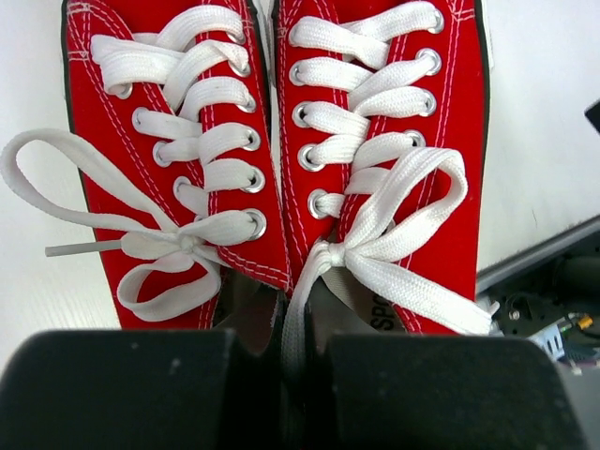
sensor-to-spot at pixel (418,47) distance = 13.4 cm
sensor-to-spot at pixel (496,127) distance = 40.4 cm
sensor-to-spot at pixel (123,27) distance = 13.8 cm
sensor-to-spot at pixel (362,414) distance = 3.2 cm
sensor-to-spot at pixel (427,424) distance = 3.1 cm
